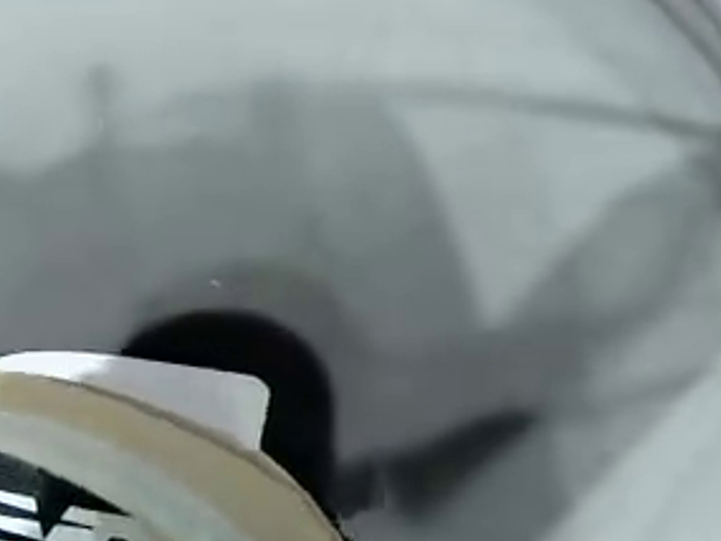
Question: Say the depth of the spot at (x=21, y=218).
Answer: 0.13 metres

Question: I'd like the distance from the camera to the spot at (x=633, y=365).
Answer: 0.21 metres

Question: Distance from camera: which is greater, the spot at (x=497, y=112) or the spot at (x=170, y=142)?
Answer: The spot at (x=497, y=112)

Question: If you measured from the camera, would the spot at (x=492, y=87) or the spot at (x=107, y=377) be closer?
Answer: The spot at (x=107, y=377)

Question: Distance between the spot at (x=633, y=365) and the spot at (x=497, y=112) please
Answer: 0.12 metres

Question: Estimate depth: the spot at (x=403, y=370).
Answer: 0.17 metres

